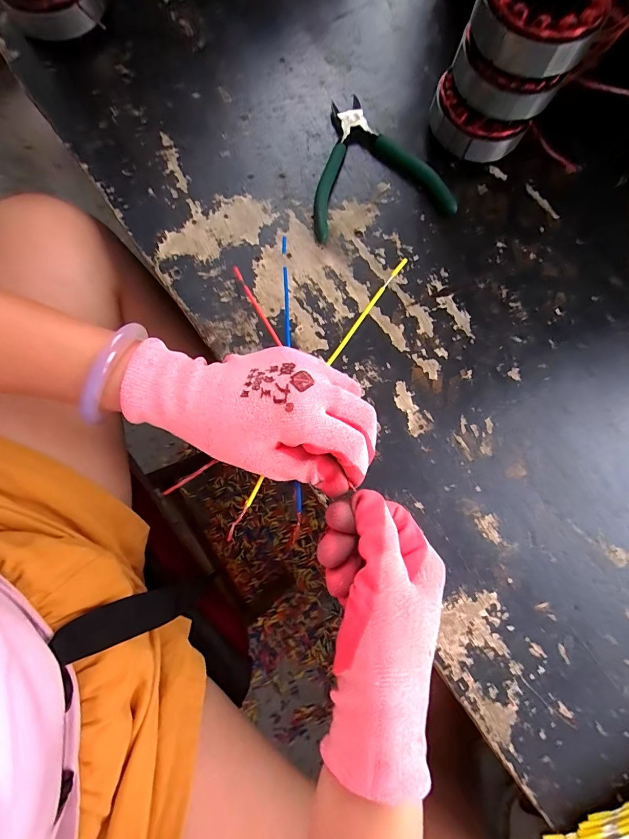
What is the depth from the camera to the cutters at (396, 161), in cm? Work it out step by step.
Opposite edges: (332, 102), (455, 212)
True size parallel to the image plane ≈ 15.1 cm
Size in the image = √((455 − 332)² + (212 − 102)²) = 165 px
Focal length ≈ 380 px
Distance from the camera = focal length × true size / size in the image = 380 × 15.1 / 165 = 34.8 cm
